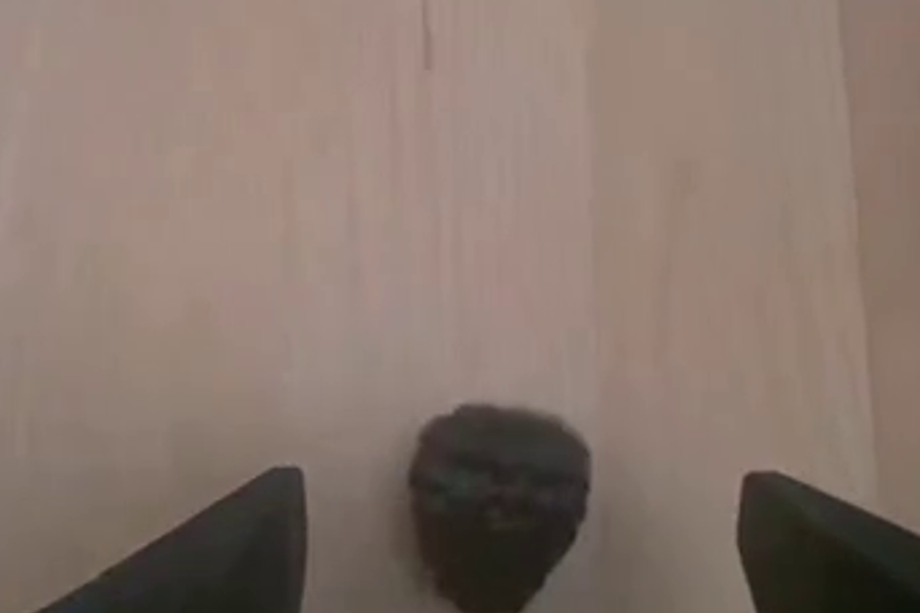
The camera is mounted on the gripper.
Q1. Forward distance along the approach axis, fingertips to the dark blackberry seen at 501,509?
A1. 0.4 in.

